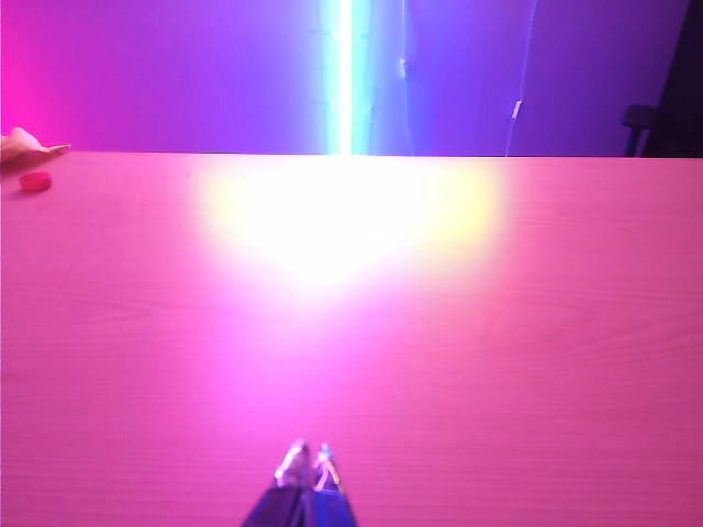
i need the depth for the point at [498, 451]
27.3 cm

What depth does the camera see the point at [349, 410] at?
29.8 cm

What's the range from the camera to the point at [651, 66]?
172.2 cm

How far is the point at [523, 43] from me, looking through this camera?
170.5 cm

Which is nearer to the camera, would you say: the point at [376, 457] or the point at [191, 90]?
the point at [376, 457]

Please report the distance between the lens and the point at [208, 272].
43.1 cm

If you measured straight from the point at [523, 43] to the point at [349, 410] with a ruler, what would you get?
173.2 cm

